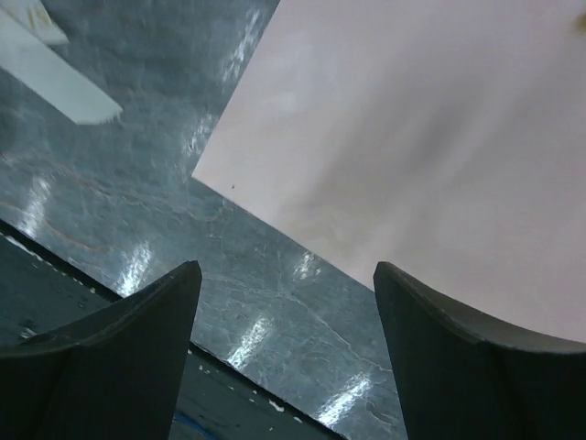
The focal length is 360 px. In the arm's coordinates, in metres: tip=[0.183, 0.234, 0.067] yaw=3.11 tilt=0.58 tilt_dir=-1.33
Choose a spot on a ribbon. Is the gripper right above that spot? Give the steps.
Ribbon: at (55, 77)
Where the gripper would land: (304, 229)
Error right in the image ≈ -0.135 m
Error up in the image ≈ 0.081 m
Image right, in the arm's axes = (cos(yaw), sin(yaw)) = (cos(3.11), sin(3.11)) = (-1.000, 0.032)
Image up, in the arm's axes = (-sin(yaw), cos(yaw)) = (-0.032, -1.000)
Move = error right × image right + error up × image up = -0.135 × (-1.000, 0.032) + 0.081 × (-0.032, -1.000) = (0.132, -0.085) m
New position = tip + move = (0.183, 0.234) + (0.132, -0.085) = (0.315, 0.149) m
Distance to move = √(0.132² + (-0.085)²) = 0.157 m
Lined up (within 0.02 m)? 0.157 ≥ 0.02, so no
